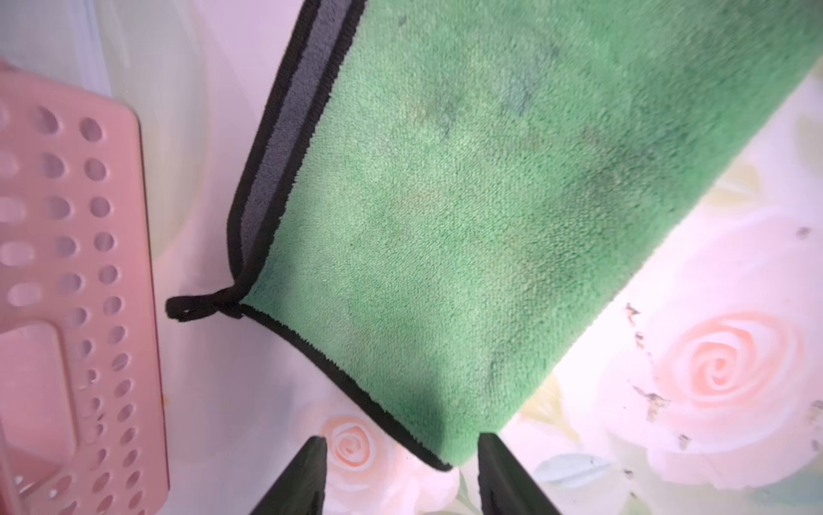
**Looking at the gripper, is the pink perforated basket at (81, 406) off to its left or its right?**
My answer: left.

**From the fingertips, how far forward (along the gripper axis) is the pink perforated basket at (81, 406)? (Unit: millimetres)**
Roughly 30mm.

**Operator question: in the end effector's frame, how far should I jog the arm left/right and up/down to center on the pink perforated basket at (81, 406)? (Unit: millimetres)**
Move the gripper 152mm left and 27mm down.

